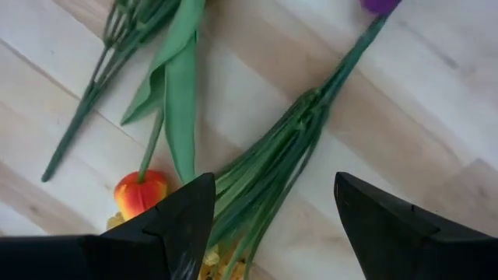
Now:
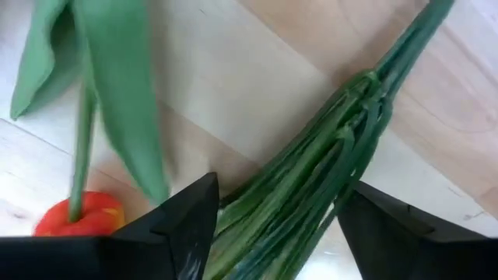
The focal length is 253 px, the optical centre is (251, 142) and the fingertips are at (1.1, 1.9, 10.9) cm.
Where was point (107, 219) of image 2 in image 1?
[156, 187]
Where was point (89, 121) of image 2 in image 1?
[158, 130]
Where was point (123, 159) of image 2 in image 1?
[172, 154]
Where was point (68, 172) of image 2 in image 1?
[141, 158]
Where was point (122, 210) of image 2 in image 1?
[166, 184]
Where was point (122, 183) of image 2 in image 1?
[170, 167]
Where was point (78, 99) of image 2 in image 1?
[155, 117]
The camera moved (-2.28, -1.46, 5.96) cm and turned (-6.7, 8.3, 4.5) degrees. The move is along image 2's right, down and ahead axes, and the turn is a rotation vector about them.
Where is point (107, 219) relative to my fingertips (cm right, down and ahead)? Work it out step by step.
Same point in image 1: (156, 187)
Lens distortion: small
With the camera's turn undone = (156, 187) rotated by (6.7, -8.3, -4.5) degrees = (116, 168)
Shift in y = 168 - 219 = -51 px
Pixels from centre = 168 - 142 = 26 px
Depth = (focal length · move down - pixels from centre · move ahead) / shift = (253 · (-1.46) - 26 · 5.96) / (-51) = (-369.38 - 154.96) / (-51) = -524.34 / (-51) = 10.3 cm
Right of the camera = (x - centre x) · depth / focal length = (107 - 251) · 10.3 / 253 = -5.9 cm
Down from the camera = (y - centre y) · depth / focal length = (219 - 142) · 10.3 / 253 = 3.1 cm
From the fingertips = (right, down, depth) - fingertips = (-5.9, 3.1, 10.3) - (1.1, 1.9, 10.9) = (-7.0, 1.2, -0.6) cm
Between the fingers? no
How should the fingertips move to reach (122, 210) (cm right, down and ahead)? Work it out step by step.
Same point in image 1: (166, 184)
Lens distortion: small
With the camera's turn undone = (166, 184) rotated by (6.7, -8.3, -4.5) degrees = (127, 164)
Shift in y = 164 - 210 = -46 px
Pixels from centre = 164 - 142 = 22 px
Depth = (focal length · move down - pixels from centre · move ahead) / shift = (253 · (-1.46) - 22 · 5.96) / (-46) = (-369.38 - 131.12) / (-46) = -500.5 / (-46) = 10.9 cm
Right of the camera = (x - centre x) · depth / focal length = (122 - 251) · 10.9 / 253 = -5.6 cm
Down from the camera = (y - centre y) · depth / focal length = (210 - 142) · 10.9 / 253 = 2.9 cm
From the fingertips = (right, down, depth) - fingertips = (-5.6, 2.9, 10.9) - (1.1, 1.9, 10.9) = (-6.7, 1.0, 0.0) cm
Between the fingers? no
